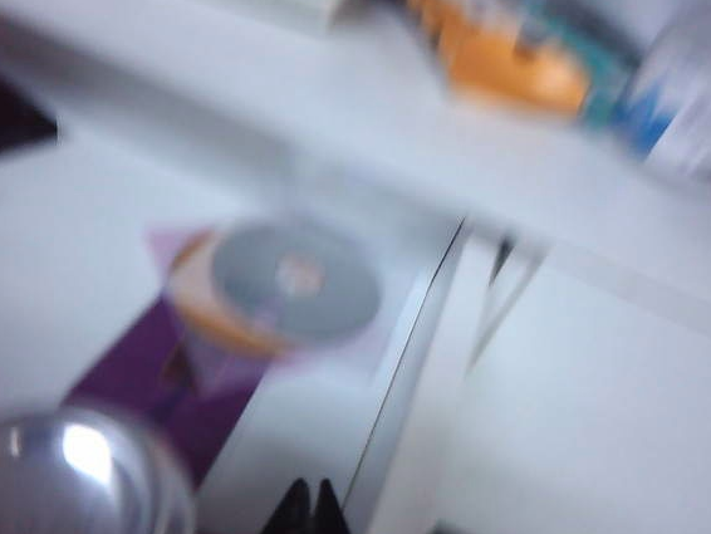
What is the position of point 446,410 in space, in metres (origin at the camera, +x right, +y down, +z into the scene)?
(0.034, 0.054, 0.215)

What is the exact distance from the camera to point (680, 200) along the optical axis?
0.322 metres

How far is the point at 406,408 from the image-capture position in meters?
0.216

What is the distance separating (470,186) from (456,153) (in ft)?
0.087

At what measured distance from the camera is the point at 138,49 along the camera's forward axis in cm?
28.7

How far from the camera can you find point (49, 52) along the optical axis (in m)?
0.444

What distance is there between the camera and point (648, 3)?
0.465 meters

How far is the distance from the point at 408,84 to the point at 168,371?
21.7 centimetres

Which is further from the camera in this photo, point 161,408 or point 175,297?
point 175,297

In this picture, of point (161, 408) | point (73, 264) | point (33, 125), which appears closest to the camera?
point (161, 408)

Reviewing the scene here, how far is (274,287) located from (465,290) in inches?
6.20

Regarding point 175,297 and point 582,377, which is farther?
point 175,297

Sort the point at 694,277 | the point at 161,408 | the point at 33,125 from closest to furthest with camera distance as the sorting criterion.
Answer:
the point at 694,277
the point at 161,408
the point at 33,125

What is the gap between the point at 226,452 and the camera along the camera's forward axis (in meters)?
0.296

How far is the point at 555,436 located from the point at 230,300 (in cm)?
21.6

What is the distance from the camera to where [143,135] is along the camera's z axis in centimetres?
45.7

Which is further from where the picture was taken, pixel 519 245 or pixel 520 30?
pixel 520 30

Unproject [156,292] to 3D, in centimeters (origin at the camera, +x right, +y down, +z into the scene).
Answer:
(-12.6, 1.6, 36.4)

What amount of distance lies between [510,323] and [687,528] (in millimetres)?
179

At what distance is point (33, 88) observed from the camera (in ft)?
1.533

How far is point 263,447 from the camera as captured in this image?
0.305 m

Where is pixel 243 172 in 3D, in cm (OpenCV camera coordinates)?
(-8.8, -7.4, 44.7)

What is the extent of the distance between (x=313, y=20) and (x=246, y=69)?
0.085 m
